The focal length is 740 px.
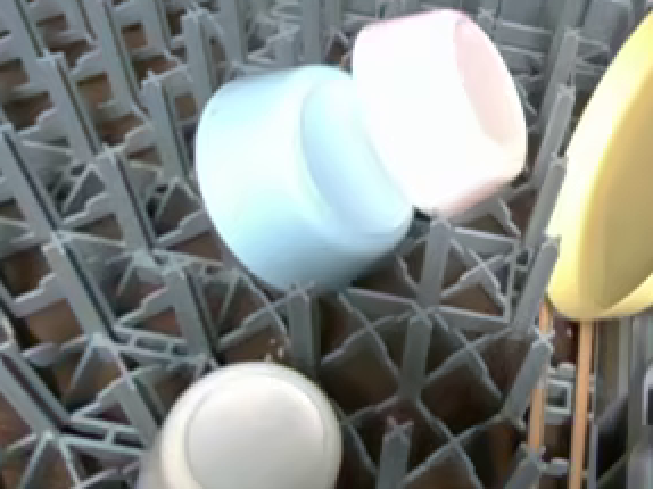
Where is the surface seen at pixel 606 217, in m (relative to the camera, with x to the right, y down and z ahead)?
(0.160, -0.016, 0.404)

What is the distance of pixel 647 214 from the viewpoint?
364 millimetres

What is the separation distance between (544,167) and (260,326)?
0.194m

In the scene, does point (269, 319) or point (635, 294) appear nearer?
point (635, 294)

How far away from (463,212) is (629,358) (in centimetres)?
12.0

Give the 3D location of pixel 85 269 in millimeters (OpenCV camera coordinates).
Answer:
(-108, 12, 366)

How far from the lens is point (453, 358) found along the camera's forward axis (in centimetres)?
38.6

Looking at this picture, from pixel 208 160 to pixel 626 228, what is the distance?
21.9 cm

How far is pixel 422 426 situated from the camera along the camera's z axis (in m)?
0.381

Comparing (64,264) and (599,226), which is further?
(599,226)

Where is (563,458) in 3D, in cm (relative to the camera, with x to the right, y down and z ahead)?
(12.0, 11.0, 36.1)

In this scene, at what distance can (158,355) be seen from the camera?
15.67 inches

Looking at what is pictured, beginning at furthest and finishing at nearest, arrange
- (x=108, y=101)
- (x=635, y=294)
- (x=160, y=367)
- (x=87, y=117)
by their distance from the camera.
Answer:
(x=108, y=101) > (x=87, y=117) > (x=160, y=367) > (x=635, y=294)

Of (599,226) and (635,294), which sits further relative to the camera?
(599,226)

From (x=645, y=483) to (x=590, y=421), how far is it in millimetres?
76

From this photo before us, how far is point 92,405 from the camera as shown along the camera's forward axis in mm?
383

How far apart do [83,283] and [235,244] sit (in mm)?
73

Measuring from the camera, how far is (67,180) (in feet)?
1.545

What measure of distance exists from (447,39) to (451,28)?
0.40 inches

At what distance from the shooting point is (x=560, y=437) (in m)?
0.369

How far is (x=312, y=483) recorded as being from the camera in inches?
9.47

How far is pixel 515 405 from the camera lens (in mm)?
356

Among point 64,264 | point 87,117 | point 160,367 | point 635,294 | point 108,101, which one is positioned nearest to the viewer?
point 635,294
